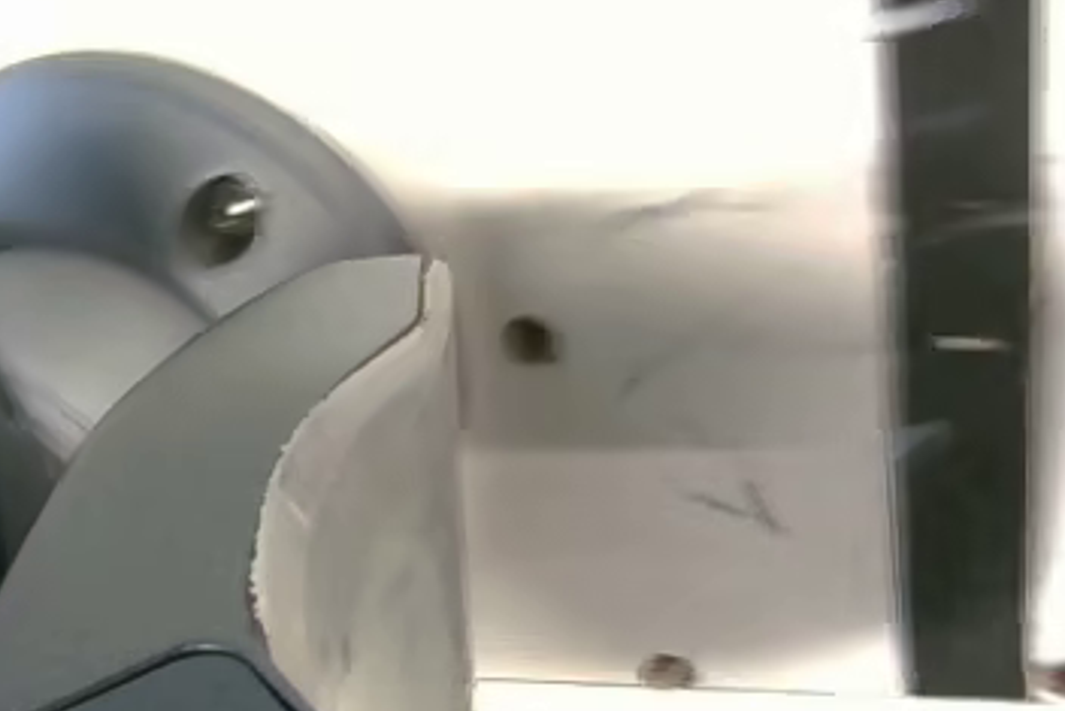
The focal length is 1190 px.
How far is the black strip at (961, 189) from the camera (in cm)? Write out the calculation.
Real size ≈ 1.8 cm
Edge pixels: (891, 189), (1036, 189)
Size in the image = 1036 - 891 = 145 px
Distance from the camera = focal length × real size / size in the image = 1190 × 1.8 / 145 = 14.8 cm
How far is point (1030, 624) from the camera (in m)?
0.19
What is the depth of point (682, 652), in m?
0.21
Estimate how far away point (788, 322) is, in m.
0.17
